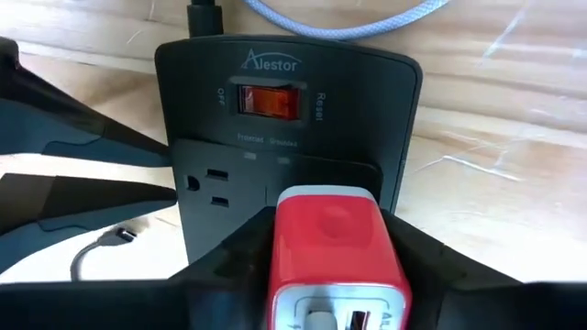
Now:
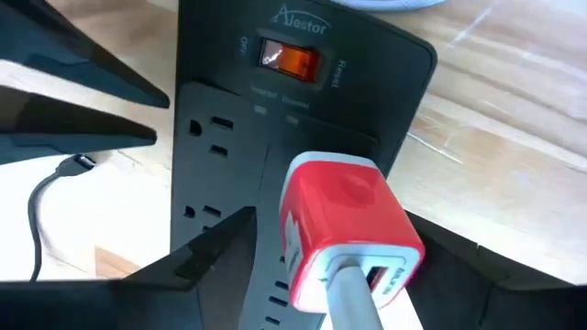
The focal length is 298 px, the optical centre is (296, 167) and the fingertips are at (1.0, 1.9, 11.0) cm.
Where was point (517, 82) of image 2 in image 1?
[571, 84]
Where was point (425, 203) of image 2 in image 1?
[484, 229]
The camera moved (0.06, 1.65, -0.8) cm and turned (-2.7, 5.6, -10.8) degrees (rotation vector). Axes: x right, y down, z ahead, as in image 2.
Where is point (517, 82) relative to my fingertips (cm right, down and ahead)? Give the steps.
In image 1: (571, 84)
Lens distortion: small
Without the rotation = (571, 84) rotated by (2.7, -5.6, 10.8) degrees = (535, 123)
Parallax in y = 123 - 82 = 41 px
Pixels from centre = 123 - 167 = -44 px
Depth = (focal length × move down - pixels from centre × move ahead) / parallax = (298 × 1.65 - (-44) × (-0.8)) / 41 = (491.7 - 35.2) / 41 = 456.5 / 41 = 11.1 cm
Right of the camera ≈ 8.4 cm
Down from the camera ≈ -3.2 cm
Offset = (right, down, depth) - fingertips = (8.4, -3.2, 11.1) - (1.0, 1.9, 11.0) = (7.4, -5.1, 0.1) cm
Would closing now pinch that exact spot? no
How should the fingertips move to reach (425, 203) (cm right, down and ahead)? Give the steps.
In image 1: (484, 229)
Lens distortion: small
Without the rotation = (484, 229) rotated by (2.7, -5.6, 10.8) degrees = (432, 241)
Parallax in y = 241 - 203 = 38 px
Pixels from centre = 241 - 167 = 74 px
Depth = (focal length × move down - pixels from centre × move ahead) / parallax = (298 × 1.65 - 74 × (-0.8)) / 38 = (491.7 - (-59.2)) / 38 = 550.9 / 38 = 14.5 cm
Right of the camera = (x - centre x) × depth / focal length = (425 - 296) × 14.5 / 298 = 6.3 cm
Down from the camera = (y - centre y) × depth / focal length = (203 - 167) × 14.5 / 298 = 1.8 cm
Offset = (right, down, depth) - fingertips = (6.3, 1.8, 14.5) - (1.0, 1.9, 11.0) = (5.3, -0.1, 3.5) cm
Would closing now pinch that exact spot? no
